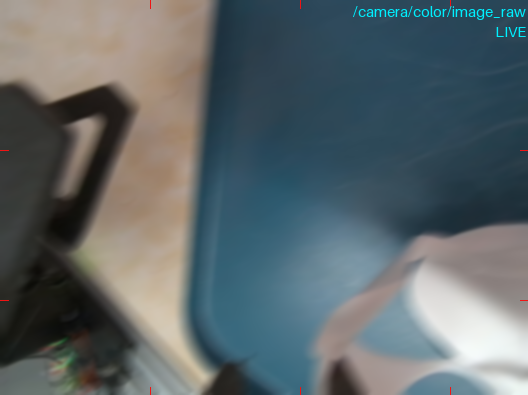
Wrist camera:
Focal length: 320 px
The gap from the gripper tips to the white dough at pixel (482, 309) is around 9.4 centimeters.
